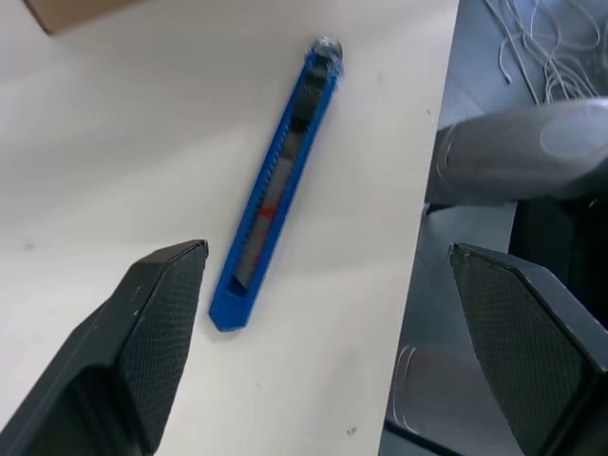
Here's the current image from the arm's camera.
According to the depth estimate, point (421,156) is 7 inches from the camera.
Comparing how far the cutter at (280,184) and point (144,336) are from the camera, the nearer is point (144,336).
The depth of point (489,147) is 14 inches.
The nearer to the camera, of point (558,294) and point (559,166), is point (558,294).
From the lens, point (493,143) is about 14 inches away.
